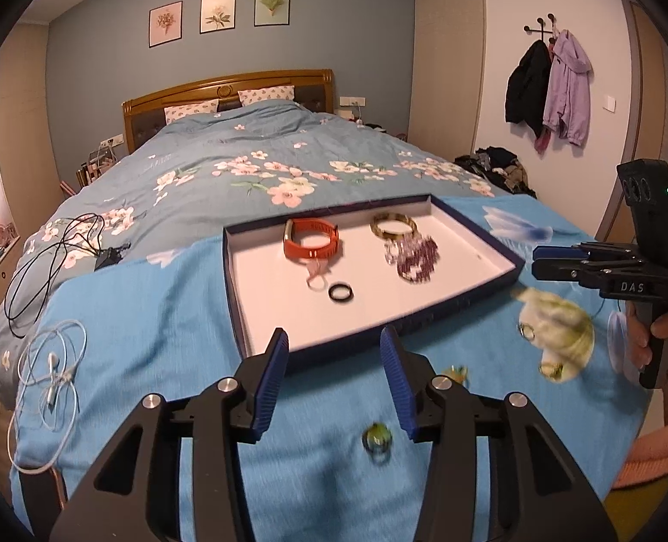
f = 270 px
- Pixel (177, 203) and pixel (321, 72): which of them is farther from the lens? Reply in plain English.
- From the camera's viewpoint, the farther of pixel (177, 203) and pixel (321, 72) is pixel (321, 72).
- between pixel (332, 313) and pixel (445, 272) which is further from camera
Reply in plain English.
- Comparing how far pixel (332, 313) and pixel (445, 272) are from the camera, the farther is pixel (445, 272).
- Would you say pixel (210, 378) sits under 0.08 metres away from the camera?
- no
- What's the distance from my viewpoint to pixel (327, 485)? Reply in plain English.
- The estimated depth of pixel (327, 485) from the camera is 0.117 metres.
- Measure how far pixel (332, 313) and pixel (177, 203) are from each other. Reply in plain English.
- The distance of pixel (332, 313) from pixel (177, 203) is about 0.473 metres.
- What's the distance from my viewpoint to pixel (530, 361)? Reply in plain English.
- Pixel (530, 361) is at a depth of 0.180 metres.
